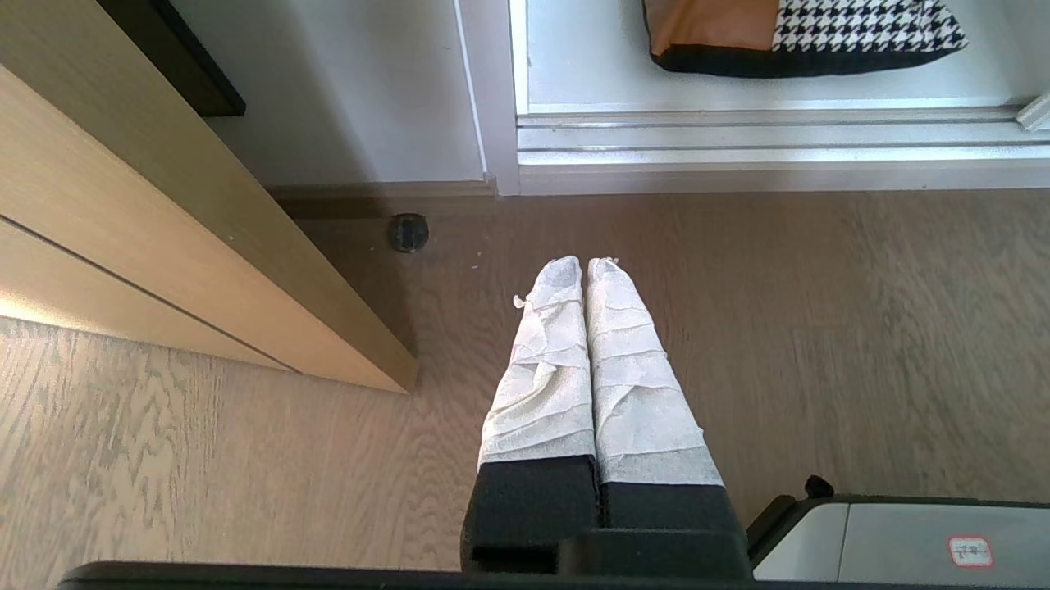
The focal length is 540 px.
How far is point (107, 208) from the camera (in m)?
0.268
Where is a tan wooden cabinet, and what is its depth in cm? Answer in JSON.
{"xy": [165, 247], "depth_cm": 31.1}
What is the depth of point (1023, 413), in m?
0.710
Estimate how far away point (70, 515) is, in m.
0.683
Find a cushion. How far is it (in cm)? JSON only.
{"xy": [796, 37], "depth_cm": 72.0}
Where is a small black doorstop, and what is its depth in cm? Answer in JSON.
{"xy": [408, 233], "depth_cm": 80.6}
